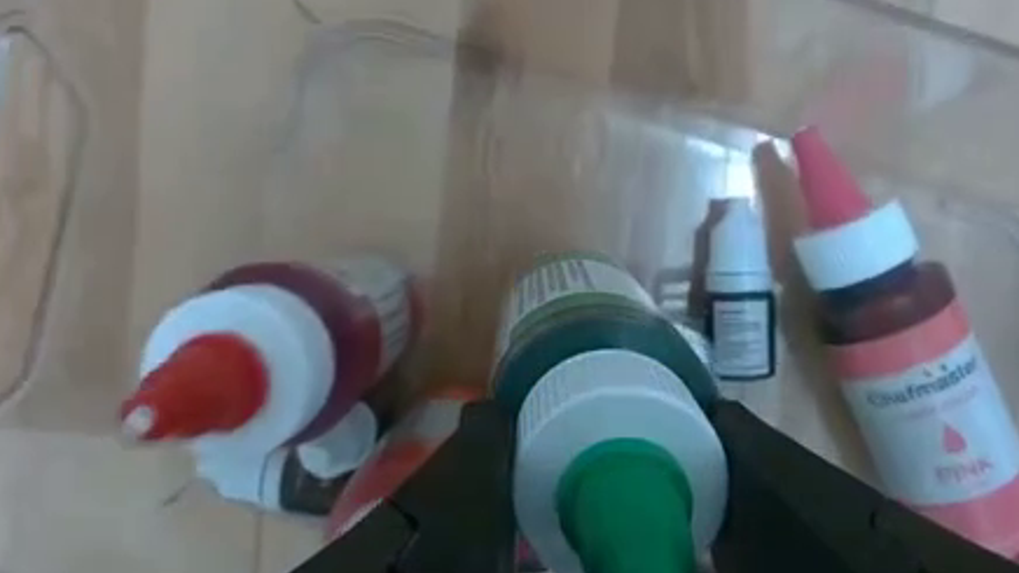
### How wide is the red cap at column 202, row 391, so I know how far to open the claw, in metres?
0.013 metres

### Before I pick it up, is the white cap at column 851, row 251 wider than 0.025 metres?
No

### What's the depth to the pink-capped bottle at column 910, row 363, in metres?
The pink-capped bottle at column 910, row 363 sits about 0.184 metres away.

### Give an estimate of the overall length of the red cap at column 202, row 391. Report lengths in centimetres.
It measures roughly 1.9 centimetres.

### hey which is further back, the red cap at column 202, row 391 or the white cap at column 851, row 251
The white cap, it's more distant.

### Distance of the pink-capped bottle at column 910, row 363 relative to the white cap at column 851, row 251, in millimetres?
~31 millimetres

